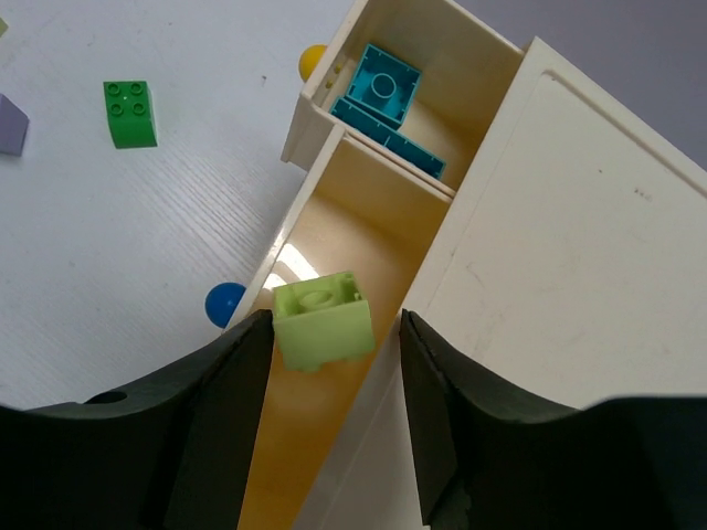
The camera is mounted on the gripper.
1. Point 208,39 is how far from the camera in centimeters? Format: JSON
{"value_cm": 37.4}
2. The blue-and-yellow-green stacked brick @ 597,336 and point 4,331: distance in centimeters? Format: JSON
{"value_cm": null}
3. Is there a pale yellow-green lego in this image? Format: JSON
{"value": true}
